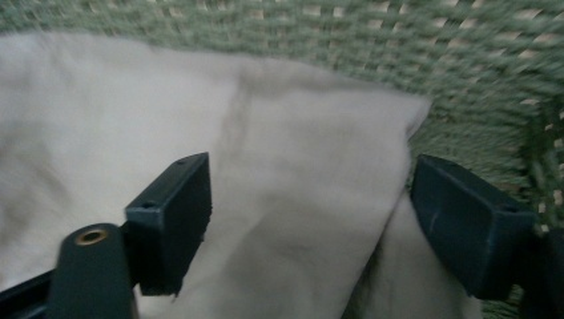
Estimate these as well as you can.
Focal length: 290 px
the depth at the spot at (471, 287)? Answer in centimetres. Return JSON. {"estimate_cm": 7.1}
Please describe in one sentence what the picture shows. The picture shows a pale, wrinkled cloth lying on a green woven surface, with dark gripper fingers visible on the left and right.
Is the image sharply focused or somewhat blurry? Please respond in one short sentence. The image is somewhat blurry.
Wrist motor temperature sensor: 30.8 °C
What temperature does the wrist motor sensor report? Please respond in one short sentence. The wrist motor sensor reports a temperature of 30.8 °C.
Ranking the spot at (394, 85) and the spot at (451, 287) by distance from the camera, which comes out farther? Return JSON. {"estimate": "spot at (394, 85)"}
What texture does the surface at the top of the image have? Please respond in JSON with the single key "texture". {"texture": "woven"}
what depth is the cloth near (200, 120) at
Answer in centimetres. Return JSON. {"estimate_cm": 14.7}
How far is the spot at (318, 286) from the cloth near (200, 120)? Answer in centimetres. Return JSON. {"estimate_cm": 9.7}
